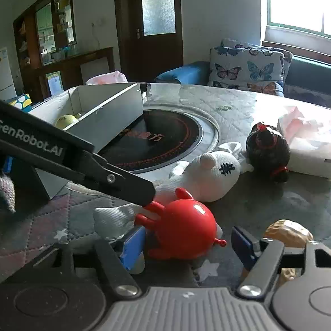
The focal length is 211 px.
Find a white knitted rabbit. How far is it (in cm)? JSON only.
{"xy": [211, 177], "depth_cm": 19.7}
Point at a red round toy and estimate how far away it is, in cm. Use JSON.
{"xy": [185, 230], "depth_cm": 15.3}
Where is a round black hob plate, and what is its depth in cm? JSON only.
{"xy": [159, 140], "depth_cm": 34.6}
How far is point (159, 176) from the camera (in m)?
0.27
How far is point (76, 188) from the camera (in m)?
0.25
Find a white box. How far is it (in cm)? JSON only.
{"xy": [103, 115], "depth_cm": 30.5}
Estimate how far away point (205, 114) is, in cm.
42.1
